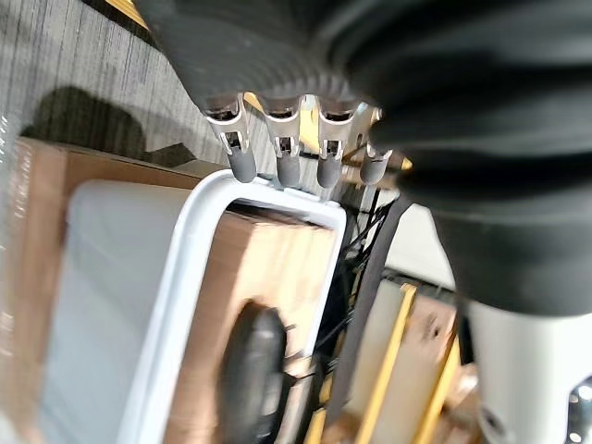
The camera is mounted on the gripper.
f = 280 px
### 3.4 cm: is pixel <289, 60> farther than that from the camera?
yes

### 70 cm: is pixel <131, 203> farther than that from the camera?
no

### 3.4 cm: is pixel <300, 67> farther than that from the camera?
yes

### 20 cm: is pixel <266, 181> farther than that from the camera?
yes

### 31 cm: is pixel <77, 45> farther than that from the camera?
yes

